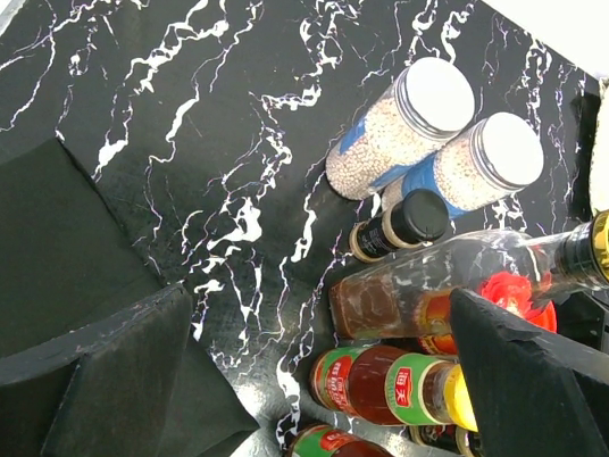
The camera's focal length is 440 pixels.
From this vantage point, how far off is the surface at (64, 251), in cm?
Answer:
31.2 centimetres.
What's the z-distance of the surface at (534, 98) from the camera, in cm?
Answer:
55.7 centimetres.
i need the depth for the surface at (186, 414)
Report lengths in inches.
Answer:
12.0 inches.
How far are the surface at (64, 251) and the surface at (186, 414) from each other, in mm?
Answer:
140 millimetres.
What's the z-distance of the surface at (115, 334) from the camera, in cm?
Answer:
9.7 centimetres.
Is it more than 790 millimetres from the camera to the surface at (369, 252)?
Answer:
Nope.
